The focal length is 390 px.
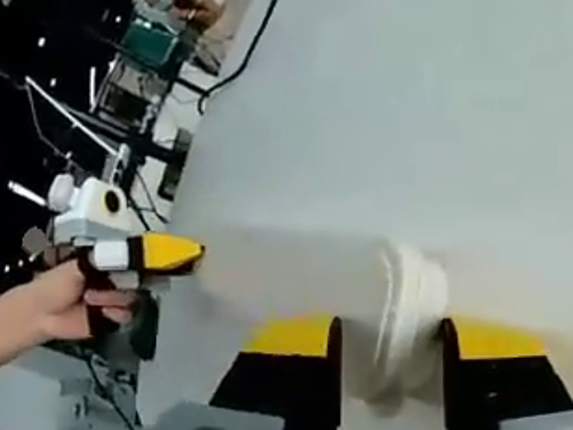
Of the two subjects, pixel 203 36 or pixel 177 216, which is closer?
pixel 177 216

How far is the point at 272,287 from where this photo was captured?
0.258m

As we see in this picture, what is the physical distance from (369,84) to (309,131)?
0.217 ft

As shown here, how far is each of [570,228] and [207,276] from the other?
343 mm

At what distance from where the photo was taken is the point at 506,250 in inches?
4.56

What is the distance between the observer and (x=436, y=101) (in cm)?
16.7

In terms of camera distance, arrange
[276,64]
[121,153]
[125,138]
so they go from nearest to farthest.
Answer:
[276,64]
[121,153]
[125,138]

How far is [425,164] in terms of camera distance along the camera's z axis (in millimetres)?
163

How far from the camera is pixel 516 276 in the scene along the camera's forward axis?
4.33 inches

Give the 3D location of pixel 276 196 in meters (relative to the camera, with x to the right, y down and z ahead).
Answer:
(-0.008, -0.014, 0.297)

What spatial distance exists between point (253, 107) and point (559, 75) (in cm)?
35.8

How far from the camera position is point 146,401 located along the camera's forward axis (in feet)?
1.757

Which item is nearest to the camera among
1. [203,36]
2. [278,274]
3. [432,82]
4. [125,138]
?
[432,82]

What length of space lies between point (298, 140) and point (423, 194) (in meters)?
0.148

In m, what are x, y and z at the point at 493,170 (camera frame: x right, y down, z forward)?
(0.075, -0.015, 0.129)

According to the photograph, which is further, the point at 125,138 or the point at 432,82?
the point at 125,138

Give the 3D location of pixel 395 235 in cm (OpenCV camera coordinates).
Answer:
(4.7, 1.0, 16.8)

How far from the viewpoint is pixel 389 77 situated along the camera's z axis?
20.8 centimetres

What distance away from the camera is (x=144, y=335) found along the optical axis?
536 millimetres

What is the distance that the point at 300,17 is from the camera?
408 millimetres

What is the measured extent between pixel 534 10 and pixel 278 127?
0.243 metres

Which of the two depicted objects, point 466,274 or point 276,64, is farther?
point 276,64

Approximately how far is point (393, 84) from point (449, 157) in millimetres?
72
